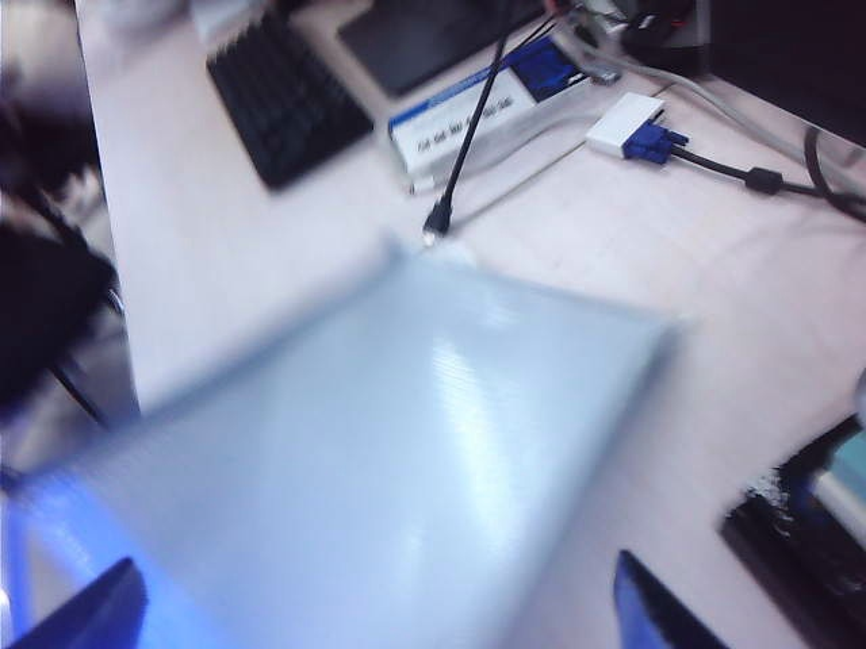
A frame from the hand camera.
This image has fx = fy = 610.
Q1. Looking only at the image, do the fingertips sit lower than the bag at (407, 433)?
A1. yes

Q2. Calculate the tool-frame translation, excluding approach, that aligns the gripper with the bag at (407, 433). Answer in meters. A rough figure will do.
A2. left: 0.02, then down: 0.21

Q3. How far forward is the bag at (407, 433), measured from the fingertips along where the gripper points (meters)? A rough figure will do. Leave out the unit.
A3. 0.27

